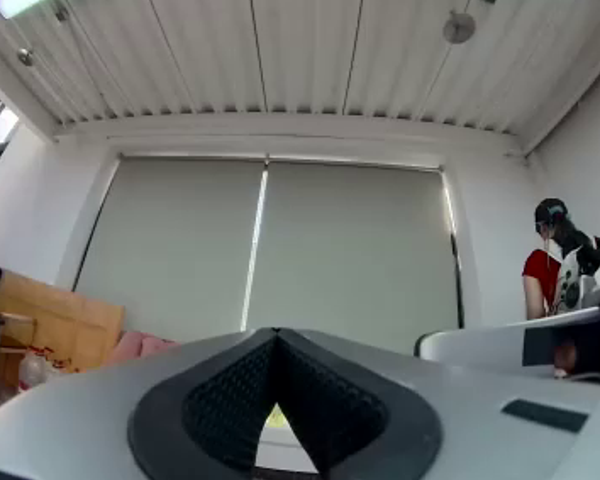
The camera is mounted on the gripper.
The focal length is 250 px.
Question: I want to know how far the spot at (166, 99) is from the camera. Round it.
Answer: 2.0 m

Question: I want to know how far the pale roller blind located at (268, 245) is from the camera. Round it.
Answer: 2.0 m

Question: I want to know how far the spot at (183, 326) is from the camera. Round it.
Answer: 1.8 m

